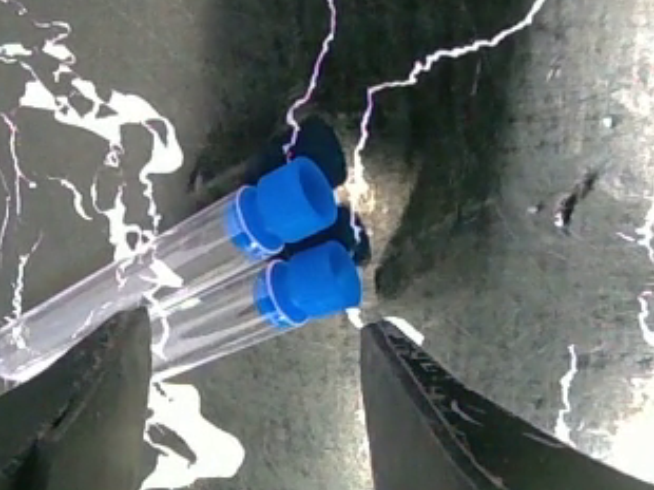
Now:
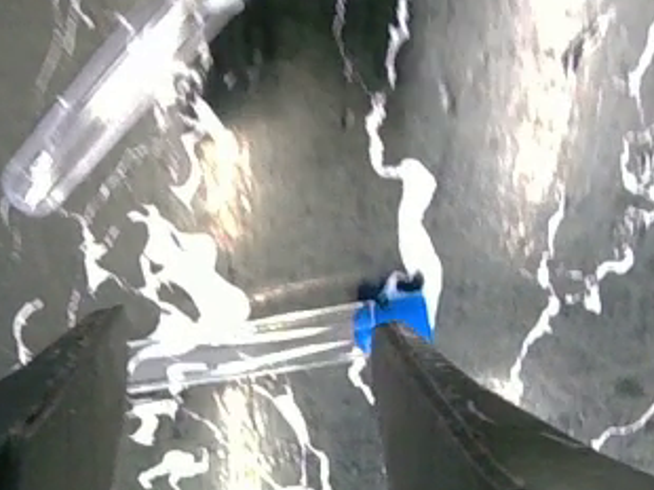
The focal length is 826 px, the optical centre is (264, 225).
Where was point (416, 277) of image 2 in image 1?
hidden
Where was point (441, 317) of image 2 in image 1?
hidden
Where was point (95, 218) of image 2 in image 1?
hidden
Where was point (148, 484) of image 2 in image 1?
out of view
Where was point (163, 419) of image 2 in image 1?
out of view
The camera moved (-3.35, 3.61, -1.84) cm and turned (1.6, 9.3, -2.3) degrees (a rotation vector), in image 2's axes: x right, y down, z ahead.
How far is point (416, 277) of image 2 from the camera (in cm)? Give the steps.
In image 1: hidden, so can't triangulate
Estimated depth ≈ 19.2 cm
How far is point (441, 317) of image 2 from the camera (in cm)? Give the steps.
In image 1: hidden, so can't triangulate
Estimated depth ≈ 19.7 cm
